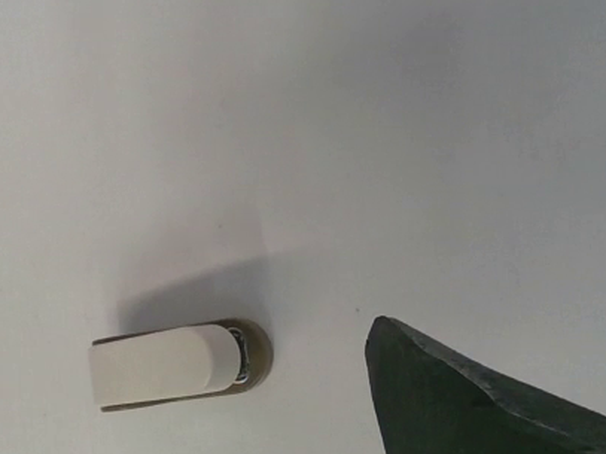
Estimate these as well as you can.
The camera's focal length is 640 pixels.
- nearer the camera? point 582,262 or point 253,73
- point 582,262
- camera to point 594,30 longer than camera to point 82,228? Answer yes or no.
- no
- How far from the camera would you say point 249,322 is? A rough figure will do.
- 235 mm
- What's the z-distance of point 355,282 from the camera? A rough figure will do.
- 226 mm
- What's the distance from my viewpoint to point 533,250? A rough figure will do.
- 211 mm
